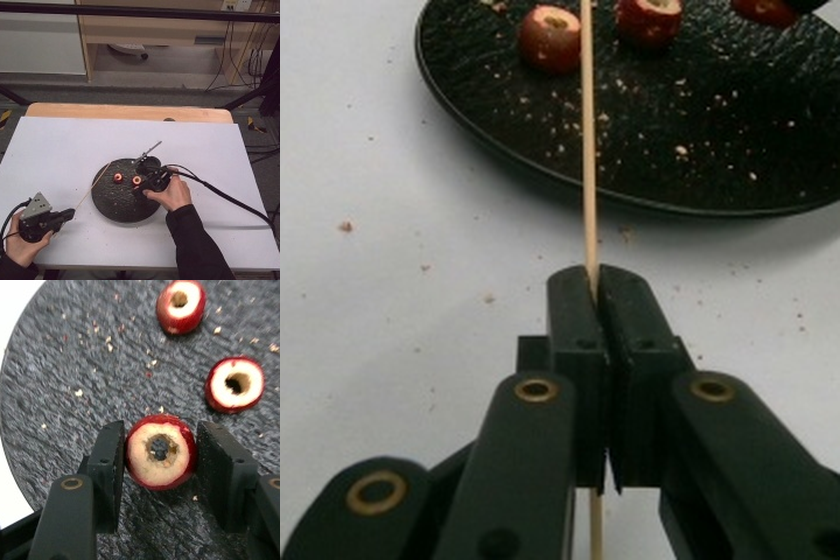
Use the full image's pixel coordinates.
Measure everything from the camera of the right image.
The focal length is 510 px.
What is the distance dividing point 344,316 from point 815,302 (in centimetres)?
15.5

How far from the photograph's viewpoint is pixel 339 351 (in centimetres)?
14.2

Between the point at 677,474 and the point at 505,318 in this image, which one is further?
the point at 505,318

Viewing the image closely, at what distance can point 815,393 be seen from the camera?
0.155 metres

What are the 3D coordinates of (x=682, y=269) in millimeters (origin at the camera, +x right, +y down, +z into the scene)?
(42, -4, 178)

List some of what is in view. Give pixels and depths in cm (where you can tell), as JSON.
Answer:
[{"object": "black plate", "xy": [792, 129], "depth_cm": 21.9}, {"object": "thin wooden skewer", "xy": [587, 150]}]

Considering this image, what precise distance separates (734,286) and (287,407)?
14.3 centimetres

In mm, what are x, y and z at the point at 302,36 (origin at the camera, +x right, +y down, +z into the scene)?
(-122, -116, 234)

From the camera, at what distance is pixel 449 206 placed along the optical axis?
18.1 cm

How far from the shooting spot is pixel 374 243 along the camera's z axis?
0.546 ft

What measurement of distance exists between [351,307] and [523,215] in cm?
6.8

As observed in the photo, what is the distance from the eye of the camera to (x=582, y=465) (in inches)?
3.09

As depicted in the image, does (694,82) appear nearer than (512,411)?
No

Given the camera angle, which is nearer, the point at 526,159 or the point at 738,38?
the point at 526,159

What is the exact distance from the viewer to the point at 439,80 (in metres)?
0.189

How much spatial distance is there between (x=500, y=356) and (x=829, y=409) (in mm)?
99

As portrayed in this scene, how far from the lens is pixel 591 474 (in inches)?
3.12

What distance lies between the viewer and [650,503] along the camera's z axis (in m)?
0.126
